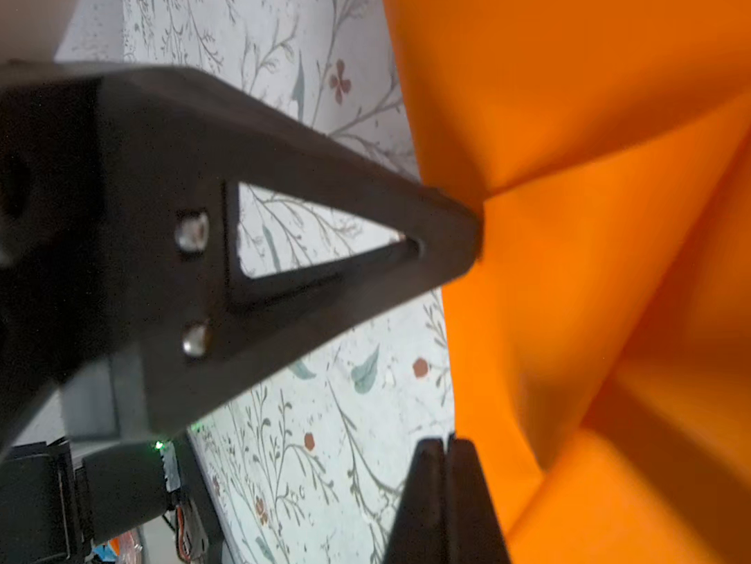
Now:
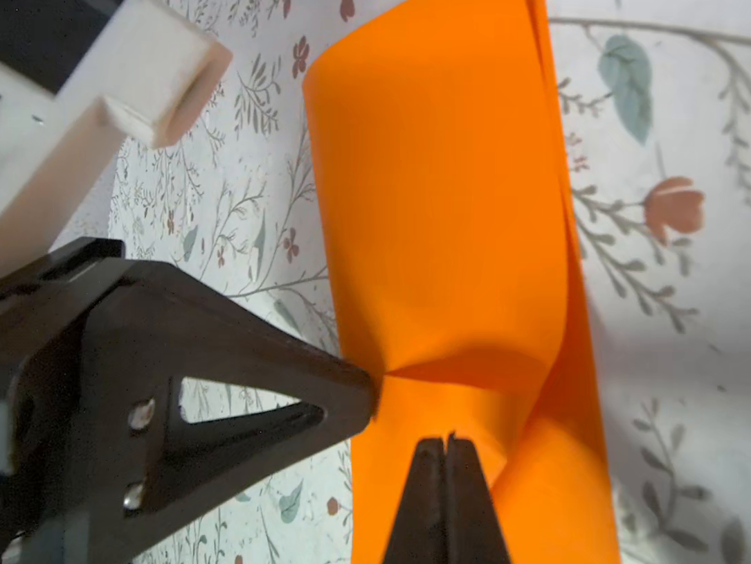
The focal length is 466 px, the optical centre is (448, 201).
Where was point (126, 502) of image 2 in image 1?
[186, 348]
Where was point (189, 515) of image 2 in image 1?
[266, 365]
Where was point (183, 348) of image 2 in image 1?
[237, 146]
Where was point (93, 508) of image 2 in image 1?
[145, 352]
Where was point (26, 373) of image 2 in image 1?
[4, 110]
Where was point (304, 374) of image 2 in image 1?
[394, 195]
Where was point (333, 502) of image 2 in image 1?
[422, 363]
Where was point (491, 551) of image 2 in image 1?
on the gripper
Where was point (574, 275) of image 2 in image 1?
out of view
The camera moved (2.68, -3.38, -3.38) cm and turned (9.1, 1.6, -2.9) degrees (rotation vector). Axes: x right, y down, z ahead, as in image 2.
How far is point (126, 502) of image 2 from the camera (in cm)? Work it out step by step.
Same point in image 1: (186, 348)
Lens distortion: small, but non-square pixels can throw off triangulation
Estimated depth ≈ 11.9 cm
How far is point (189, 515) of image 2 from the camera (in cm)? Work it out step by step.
Same point in image 1: (266, 365)
Lens distortion: small, but non-square pixels can throw off triangulation
Estimated depth ≈ 12.7 cm
